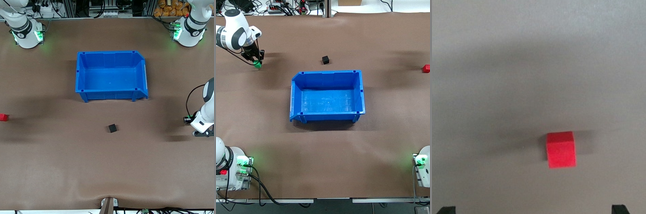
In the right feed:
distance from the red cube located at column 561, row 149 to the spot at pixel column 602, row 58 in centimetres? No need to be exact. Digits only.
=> 12
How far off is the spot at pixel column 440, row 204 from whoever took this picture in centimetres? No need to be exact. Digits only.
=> 40
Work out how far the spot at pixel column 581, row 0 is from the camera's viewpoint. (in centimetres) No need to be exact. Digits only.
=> 31
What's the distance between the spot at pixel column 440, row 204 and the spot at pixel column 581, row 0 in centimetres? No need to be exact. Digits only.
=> 35
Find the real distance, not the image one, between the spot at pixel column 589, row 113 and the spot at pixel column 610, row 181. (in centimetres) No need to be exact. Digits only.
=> 11
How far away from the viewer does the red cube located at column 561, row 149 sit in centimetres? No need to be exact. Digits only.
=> 33
